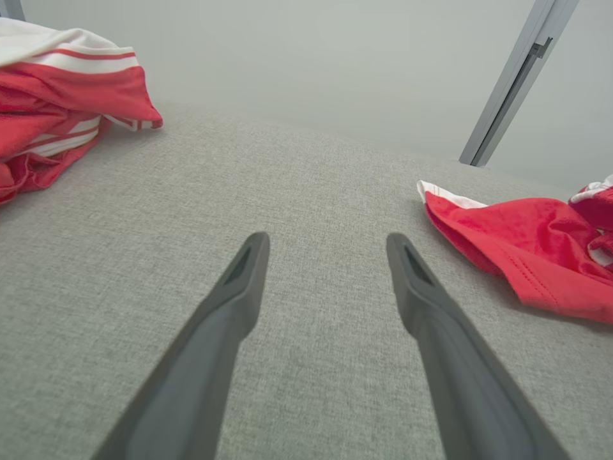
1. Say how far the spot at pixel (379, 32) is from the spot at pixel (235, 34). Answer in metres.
0.279 metres
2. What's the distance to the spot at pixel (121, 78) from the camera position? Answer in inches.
10.6 inches
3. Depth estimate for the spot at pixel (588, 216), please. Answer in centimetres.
22.6 centimetres
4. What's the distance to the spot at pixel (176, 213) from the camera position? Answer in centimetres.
23.0 centimetres
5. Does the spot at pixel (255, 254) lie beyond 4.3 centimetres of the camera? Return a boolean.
true
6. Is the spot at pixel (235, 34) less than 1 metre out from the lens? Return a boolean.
true
